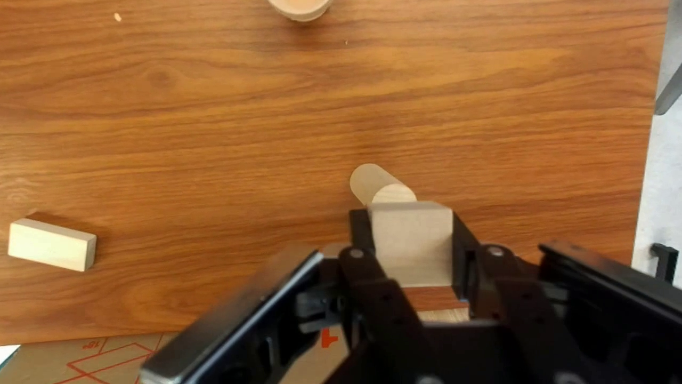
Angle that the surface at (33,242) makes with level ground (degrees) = 3
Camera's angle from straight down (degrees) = 17
